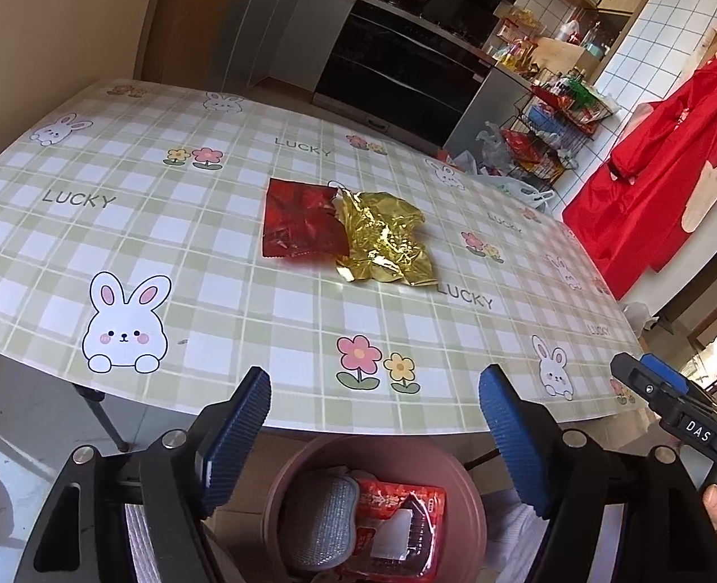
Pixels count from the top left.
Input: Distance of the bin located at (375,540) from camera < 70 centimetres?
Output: Yes.
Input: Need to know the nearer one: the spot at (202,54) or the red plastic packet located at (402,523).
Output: The red plastic packet located at (402,523).
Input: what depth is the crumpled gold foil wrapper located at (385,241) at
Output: 40.2 centimetres.
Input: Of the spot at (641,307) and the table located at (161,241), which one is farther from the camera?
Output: The spot at (641,307).
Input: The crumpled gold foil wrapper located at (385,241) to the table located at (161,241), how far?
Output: 24.7 centimetres.
